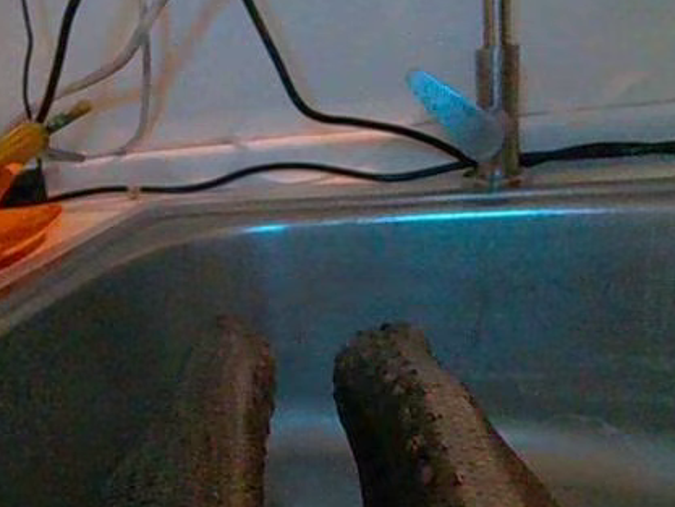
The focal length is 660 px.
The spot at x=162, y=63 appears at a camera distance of 52.0 cm.
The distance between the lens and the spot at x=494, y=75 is 42.6 cm.
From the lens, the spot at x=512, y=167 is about 42.9 cm away.
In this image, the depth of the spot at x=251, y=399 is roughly 7.6 cm.
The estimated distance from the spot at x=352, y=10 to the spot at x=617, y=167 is 20.8 cm.
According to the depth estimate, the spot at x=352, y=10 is 47.5 cm from the camera.
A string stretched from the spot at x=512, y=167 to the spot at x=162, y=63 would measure 28.3 cm.
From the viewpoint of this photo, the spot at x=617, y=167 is 44.4 cm away.
